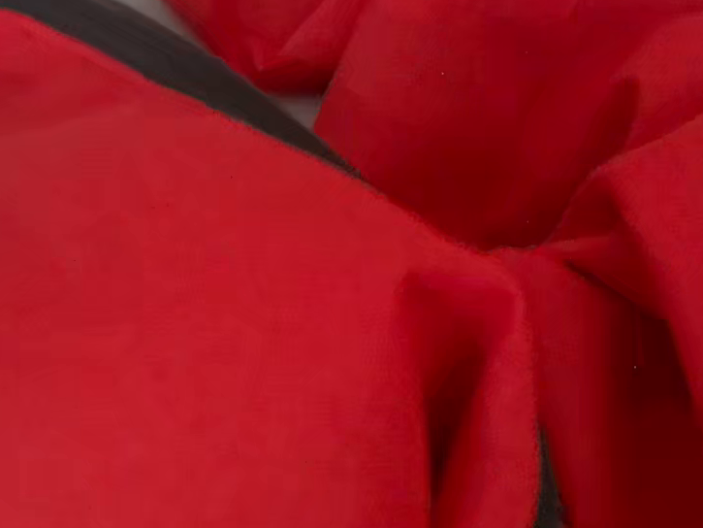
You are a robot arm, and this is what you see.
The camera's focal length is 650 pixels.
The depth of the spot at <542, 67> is 145 mm.
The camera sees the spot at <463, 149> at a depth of 146 mm.
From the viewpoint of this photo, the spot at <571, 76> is 143 mm away.
